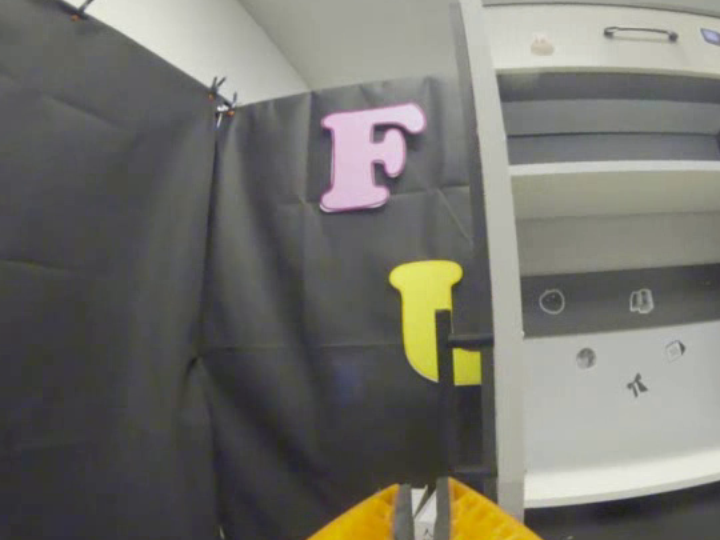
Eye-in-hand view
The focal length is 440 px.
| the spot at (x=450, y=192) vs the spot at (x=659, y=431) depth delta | 451 millimetres |
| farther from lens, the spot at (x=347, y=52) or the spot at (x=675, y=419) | the spot at (x=347, y=52) |
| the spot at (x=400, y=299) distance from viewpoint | 1045 millimetres |
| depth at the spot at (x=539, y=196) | 577 millimetres |
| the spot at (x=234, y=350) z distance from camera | 1077 millimetres |
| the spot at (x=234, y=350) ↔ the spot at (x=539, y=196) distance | 858 millimetres |
